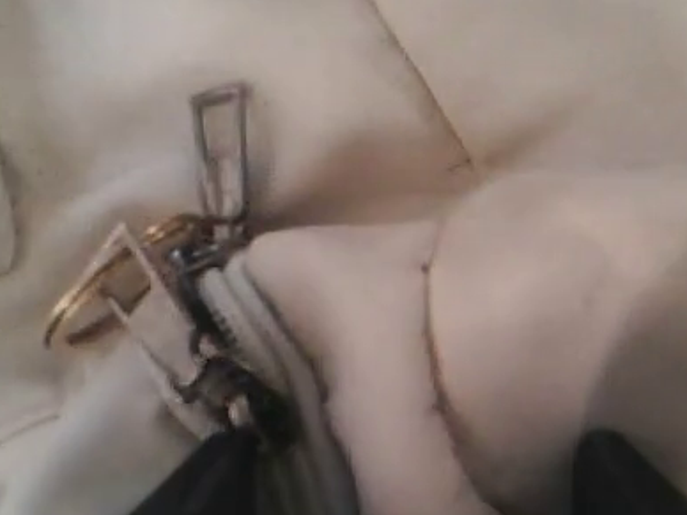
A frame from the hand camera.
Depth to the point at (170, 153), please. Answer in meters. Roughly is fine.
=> 0.14 m
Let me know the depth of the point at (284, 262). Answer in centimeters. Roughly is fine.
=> 12 cm
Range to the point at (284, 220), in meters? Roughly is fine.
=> 0.14 m
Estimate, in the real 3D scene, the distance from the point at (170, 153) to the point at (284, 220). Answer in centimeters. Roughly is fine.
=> 2 cm
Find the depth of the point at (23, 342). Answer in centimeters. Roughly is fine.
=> 14 cm
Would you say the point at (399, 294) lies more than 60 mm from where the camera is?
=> yes
